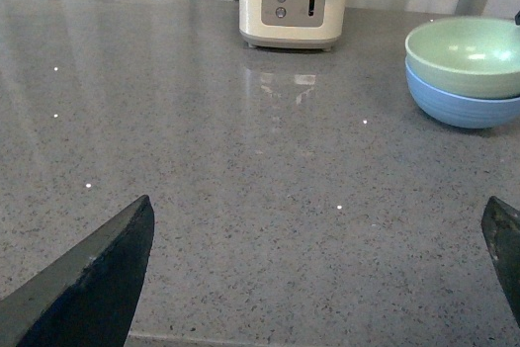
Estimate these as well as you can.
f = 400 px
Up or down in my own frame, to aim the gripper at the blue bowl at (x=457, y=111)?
Down
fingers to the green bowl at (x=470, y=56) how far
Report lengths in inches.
17.4 in
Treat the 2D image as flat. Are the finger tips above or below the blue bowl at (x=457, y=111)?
Below
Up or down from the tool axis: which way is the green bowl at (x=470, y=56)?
Down
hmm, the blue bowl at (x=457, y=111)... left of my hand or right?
Right
